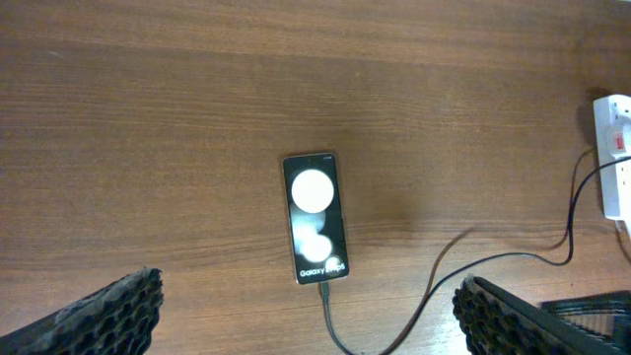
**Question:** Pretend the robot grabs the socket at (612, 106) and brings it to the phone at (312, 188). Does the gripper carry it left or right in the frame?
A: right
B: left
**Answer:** B

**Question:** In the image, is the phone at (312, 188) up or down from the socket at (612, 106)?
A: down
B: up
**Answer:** A

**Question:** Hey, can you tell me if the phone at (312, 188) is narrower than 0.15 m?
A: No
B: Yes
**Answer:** B

